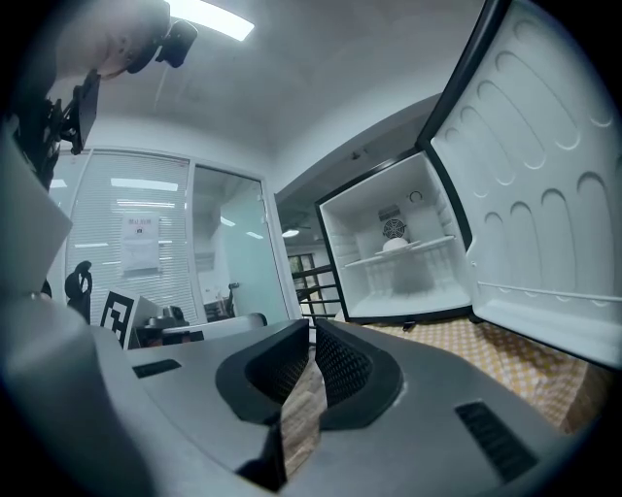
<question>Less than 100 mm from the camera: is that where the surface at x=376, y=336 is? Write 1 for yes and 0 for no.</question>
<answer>1</answer>
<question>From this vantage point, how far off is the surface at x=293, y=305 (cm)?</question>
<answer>173.5 cm.</answer>
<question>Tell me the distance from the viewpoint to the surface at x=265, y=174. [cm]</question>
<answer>Looks like 192.5 cm.</answer>
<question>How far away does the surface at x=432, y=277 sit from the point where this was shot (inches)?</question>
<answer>It's about 18.1 in away.</answer>
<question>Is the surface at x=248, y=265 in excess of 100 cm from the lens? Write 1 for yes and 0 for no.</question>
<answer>1</answer>
